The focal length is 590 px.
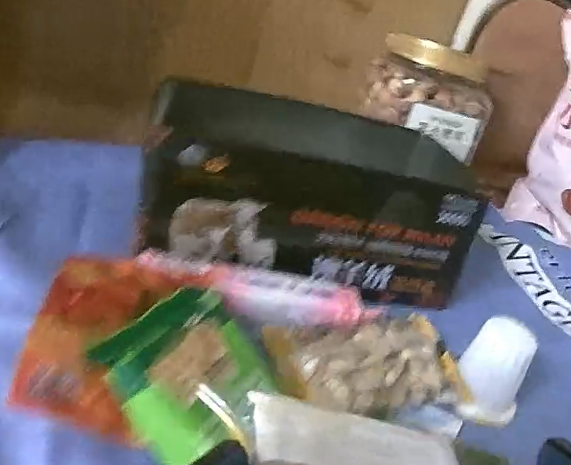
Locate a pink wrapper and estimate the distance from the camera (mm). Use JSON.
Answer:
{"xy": [277, 291], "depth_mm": 296}

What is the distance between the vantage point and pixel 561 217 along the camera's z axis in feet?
1.78

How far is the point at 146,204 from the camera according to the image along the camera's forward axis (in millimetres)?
301

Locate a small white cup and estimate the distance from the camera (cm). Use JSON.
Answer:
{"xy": [493, 369], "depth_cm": 26.9}

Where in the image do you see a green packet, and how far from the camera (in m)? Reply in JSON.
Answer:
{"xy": [175, 378], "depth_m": 0.196}

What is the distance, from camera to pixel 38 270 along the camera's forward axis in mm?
289

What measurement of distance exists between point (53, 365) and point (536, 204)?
0.51m

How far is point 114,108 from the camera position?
0.47 meters

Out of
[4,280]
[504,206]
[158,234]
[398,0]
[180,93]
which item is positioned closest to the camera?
[4,280]

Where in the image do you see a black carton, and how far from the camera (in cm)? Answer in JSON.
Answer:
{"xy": [308, 197], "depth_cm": 31.2}

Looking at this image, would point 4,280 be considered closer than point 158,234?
Yes

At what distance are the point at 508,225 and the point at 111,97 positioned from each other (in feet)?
1.22

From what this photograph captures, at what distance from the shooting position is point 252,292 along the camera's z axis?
290 millimetres

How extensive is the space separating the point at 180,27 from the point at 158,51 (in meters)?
0.03

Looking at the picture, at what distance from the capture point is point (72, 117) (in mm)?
463

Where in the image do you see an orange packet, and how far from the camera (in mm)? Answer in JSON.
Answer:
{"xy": [67, 354], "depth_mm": 207}

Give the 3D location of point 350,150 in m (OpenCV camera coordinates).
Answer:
(0.046, -0.060, 0.421)

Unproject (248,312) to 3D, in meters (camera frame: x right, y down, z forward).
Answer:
(-0.019, 0.039, 0.289)

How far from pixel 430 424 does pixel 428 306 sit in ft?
0.37

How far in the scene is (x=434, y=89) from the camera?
1.447 feet

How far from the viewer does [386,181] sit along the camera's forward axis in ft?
1.03

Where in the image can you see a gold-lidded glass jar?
(431, 90)

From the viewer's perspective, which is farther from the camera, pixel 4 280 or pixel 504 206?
pixel 504 206
